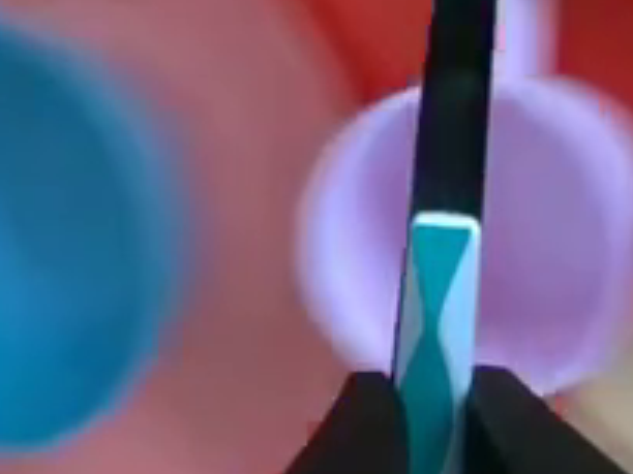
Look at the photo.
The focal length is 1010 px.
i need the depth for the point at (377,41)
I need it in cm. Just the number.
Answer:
35.3
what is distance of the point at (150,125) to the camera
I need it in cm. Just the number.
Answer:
34.9
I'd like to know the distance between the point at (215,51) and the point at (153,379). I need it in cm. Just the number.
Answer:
13.0
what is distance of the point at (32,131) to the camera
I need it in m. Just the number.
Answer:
0.381
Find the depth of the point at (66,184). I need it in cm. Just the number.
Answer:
38.8
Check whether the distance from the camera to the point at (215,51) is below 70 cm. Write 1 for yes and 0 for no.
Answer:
1
